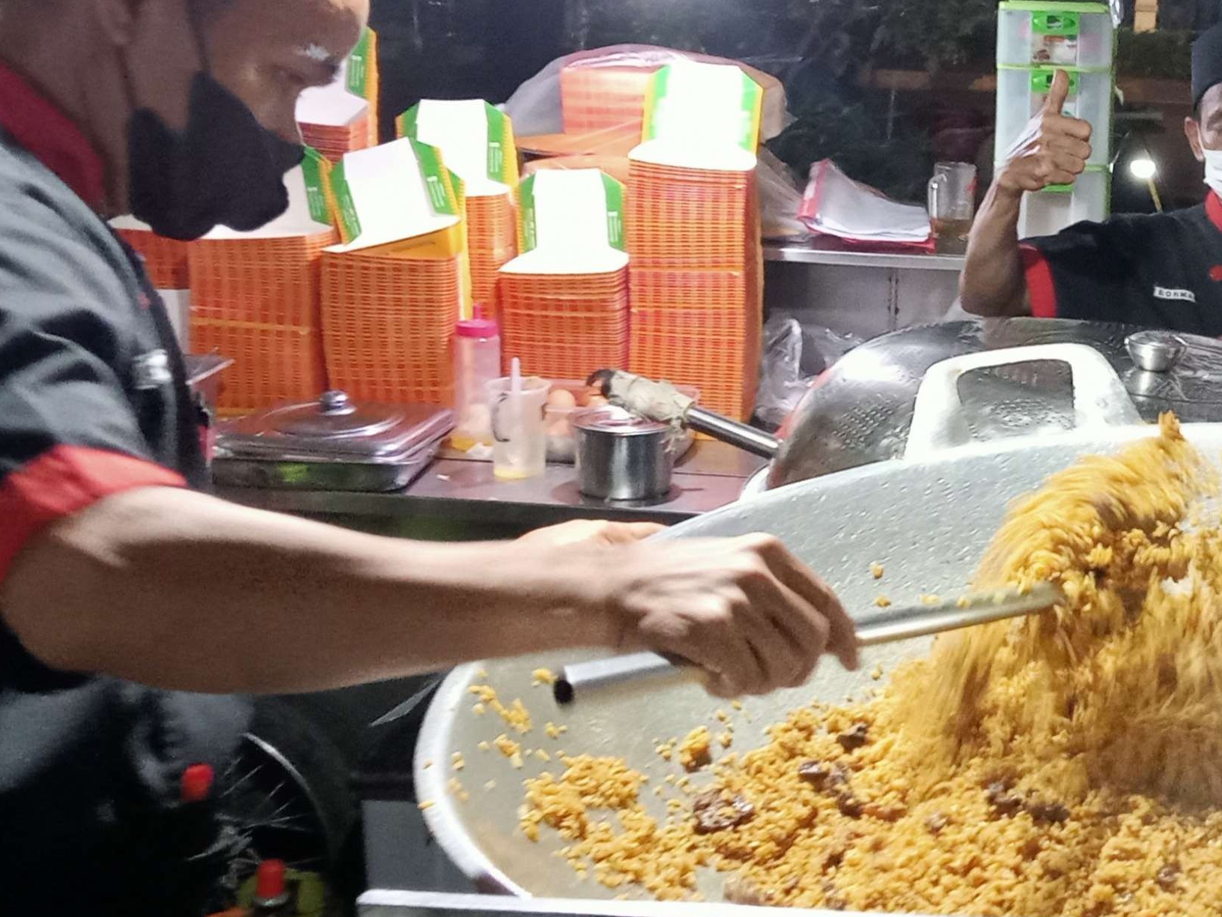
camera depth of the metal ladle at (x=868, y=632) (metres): 1.03
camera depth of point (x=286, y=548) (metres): 0.92
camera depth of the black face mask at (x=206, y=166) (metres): 1.17
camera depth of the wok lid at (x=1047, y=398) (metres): 1.55
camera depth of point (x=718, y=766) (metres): 1.26
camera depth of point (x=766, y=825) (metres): 1.18
